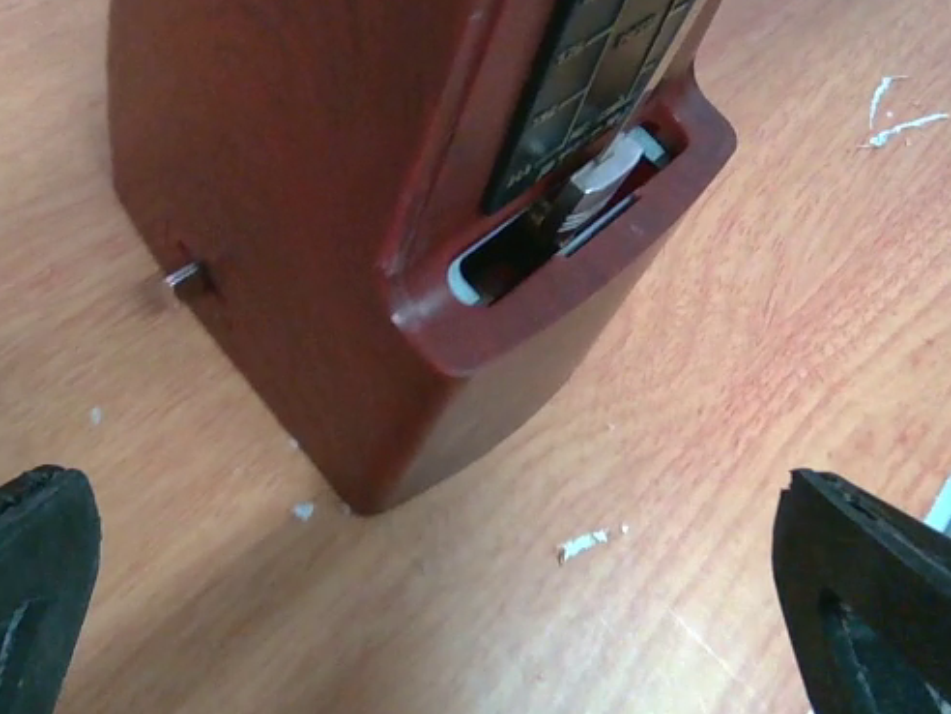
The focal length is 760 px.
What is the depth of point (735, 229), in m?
0.22
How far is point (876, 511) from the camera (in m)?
0.08
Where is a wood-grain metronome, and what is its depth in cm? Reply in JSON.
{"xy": [418, 128], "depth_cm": 8.9}
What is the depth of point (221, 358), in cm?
16.3
